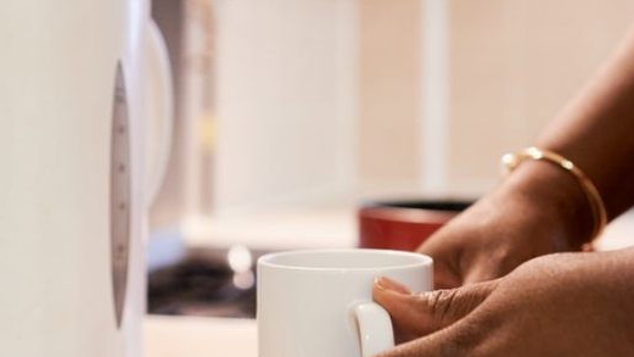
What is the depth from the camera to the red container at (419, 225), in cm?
105.4
